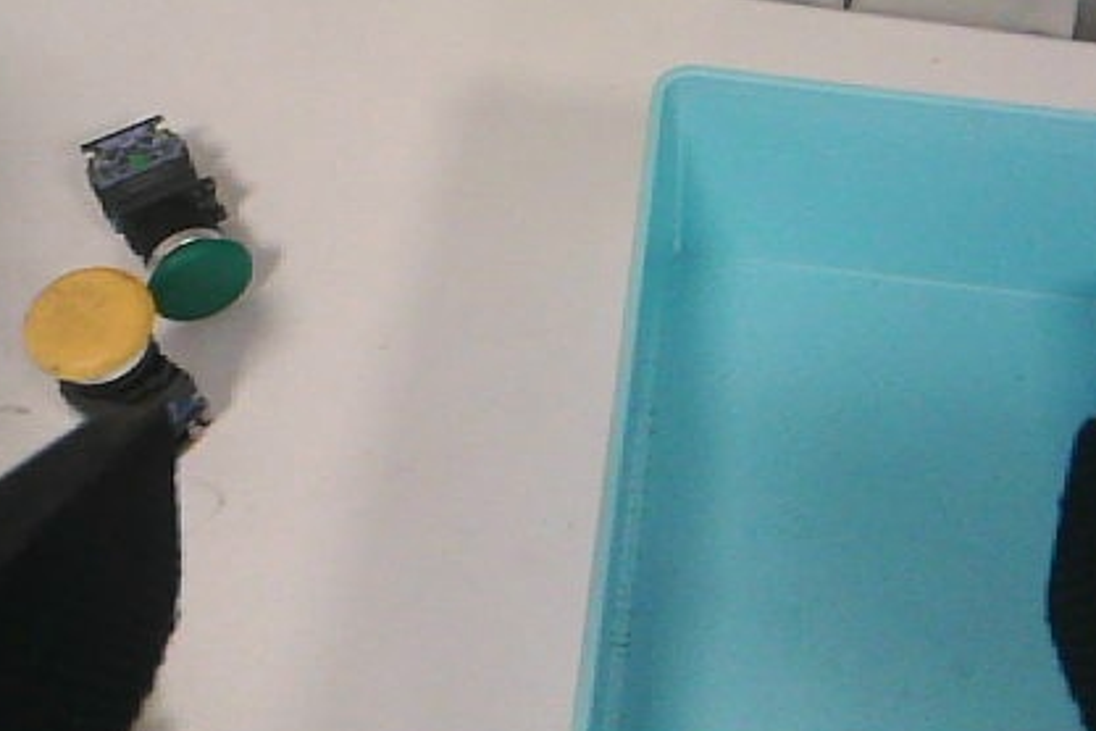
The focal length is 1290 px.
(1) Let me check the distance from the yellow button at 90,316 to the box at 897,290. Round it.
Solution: 0.29 m
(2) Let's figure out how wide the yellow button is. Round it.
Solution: 0.04 m
